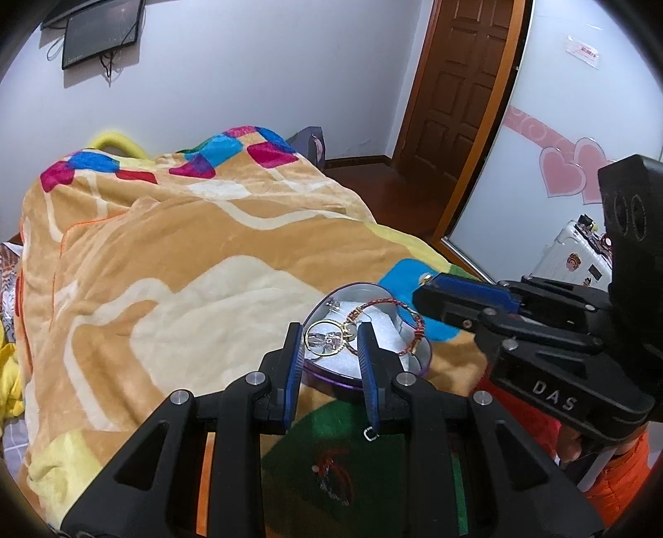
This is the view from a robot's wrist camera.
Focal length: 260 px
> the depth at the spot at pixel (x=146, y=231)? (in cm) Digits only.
22.3
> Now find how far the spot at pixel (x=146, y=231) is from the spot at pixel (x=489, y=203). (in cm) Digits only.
120.4
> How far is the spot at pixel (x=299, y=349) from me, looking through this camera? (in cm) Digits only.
10.2
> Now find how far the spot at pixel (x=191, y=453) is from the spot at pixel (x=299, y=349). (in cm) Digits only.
6.2
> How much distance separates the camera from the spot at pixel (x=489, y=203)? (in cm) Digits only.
96.8
